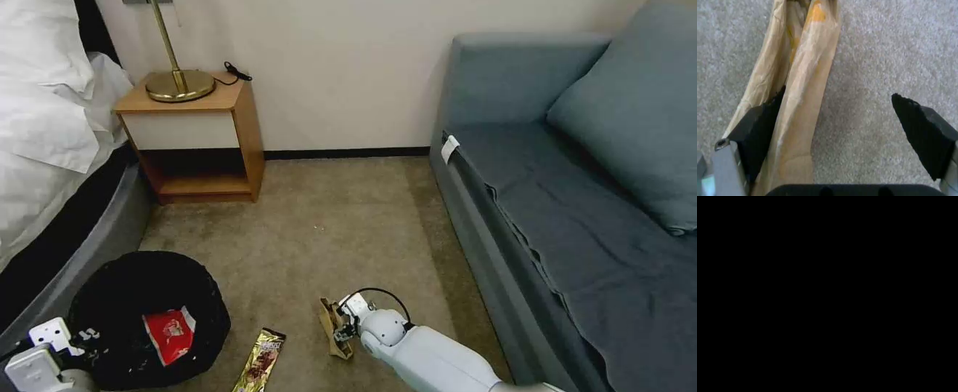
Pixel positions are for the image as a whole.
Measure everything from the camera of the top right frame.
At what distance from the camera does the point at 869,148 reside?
0.500 feet

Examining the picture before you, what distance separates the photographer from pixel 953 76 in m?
0.19

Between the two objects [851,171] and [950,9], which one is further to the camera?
[950,9]

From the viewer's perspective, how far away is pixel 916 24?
18.9 cm

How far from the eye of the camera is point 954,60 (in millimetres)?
194

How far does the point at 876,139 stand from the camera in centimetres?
15.5

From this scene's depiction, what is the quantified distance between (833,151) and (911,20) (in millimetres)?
177

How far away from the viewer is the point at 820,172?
0.14 metres

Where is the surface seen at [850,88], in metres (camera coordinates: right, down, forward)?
(0.026, -0.009, 0.157)

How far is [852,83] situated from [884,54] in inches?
2.19

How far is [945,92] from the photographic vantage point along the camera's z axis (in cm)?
18.4

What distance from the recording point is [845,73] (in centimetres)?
15.9

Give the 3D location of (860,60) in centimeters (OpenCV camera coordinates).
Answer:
(4.1, -3.5, 16.4)

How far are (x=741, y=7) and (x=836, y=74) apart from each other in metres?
0.12

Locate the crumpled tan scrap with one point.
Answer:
(802, 81)

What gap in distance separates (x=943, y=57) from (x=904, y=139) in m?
0.12

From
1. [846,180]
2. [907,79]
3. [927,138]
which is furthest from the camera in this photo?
[907,79]

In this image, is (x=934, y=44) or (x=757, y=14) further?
(x=934, y=44)
